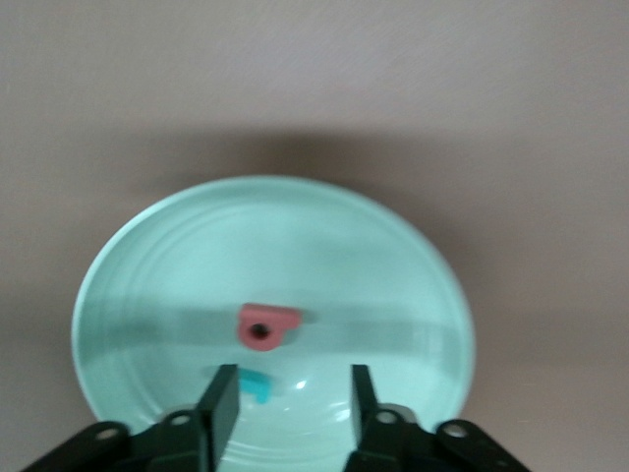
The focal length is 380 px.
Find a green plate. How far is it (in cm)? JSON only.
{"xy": [157, 255], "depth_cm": 18.6}
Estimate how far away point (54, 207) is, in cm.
19.1
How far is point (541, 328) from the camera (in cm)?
21.3
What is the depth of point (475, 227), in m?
0.193
